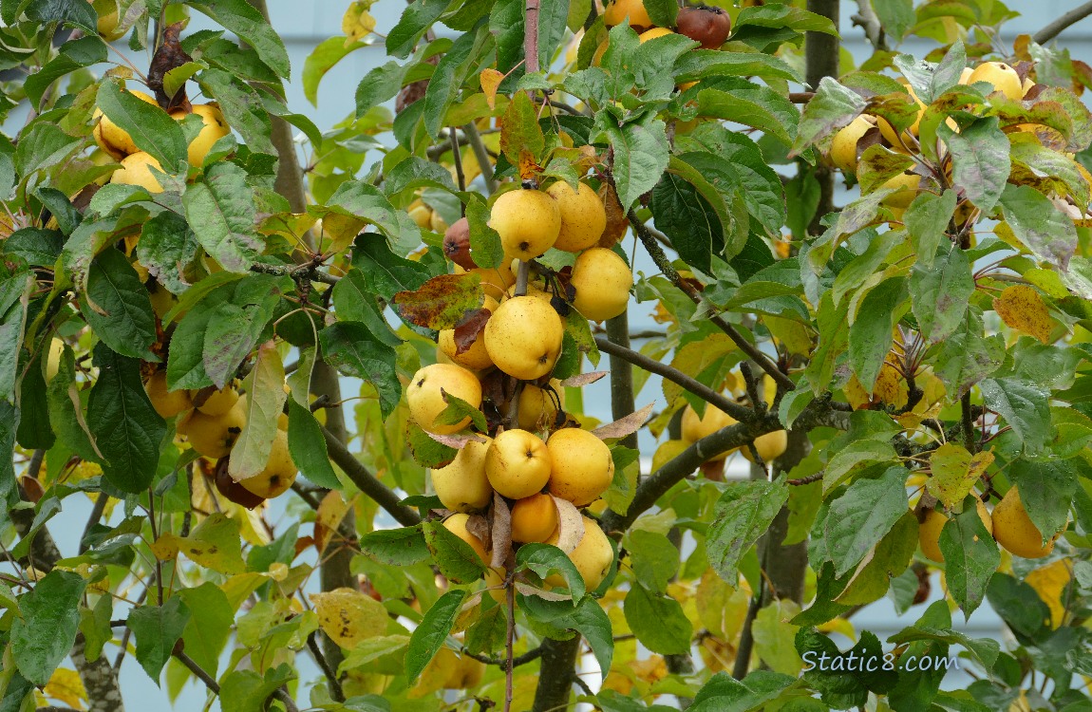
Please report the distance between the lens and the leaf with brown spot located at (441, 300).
99.8 centimeters
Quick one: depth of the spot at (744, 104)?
107.1 centimeters
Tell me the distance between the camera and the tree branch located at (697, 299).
119.4 centimeters
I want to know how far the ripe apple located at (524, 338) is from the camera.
96.8 centimeters
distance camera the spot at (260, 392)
110.6 centimeters
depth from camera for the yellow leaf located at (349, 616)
144.0 centimeters
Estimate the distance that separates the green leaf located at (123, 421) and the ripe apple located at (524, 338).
32.2 centimeters
